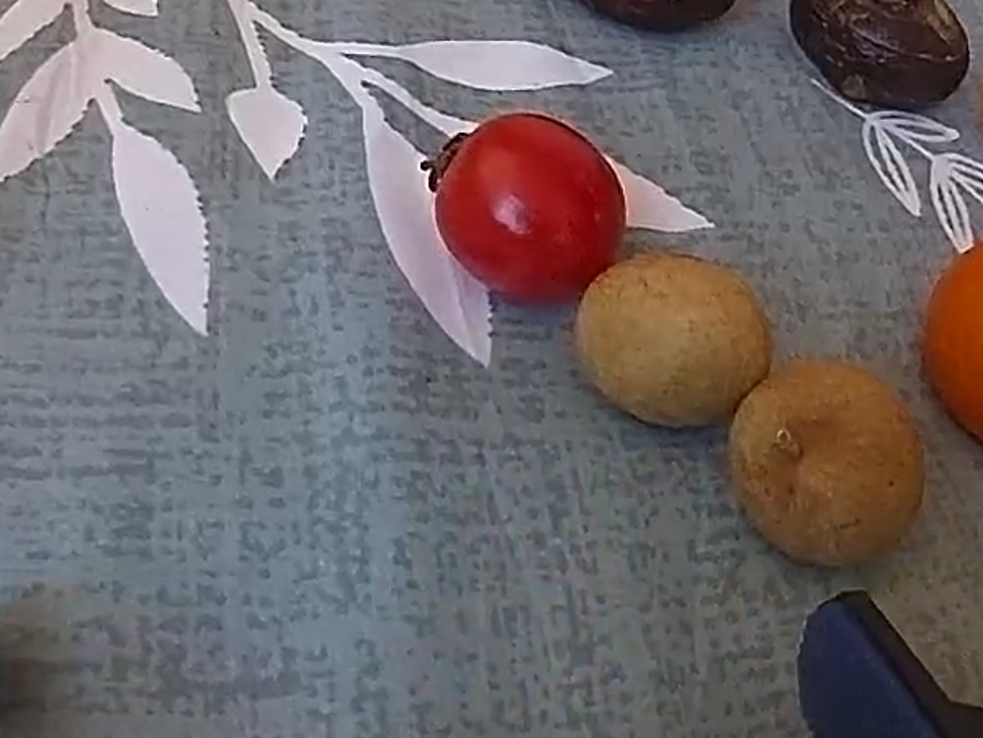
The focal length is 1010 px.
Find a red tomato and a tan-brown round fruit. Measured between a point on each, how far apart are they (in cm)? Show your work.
Red tomato: pixel (525, 189), depth: about 14.5 cm
Tan-brown round fruit: pixel (669, 336), depth: about 13.4 cm
Gap across the image: about 2.8 cm
Depth gap = 14.5 - 13.4 = 1.1 cm
Total distance = sqrt(gap across the image^2 + depth gap^2) = sqrt(2.8^2 + 1.1^2) = 3.0 cm
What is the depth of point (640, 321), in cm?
13.5
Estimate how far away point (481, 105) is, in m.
0.187
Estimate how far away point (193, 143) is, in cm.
17.3
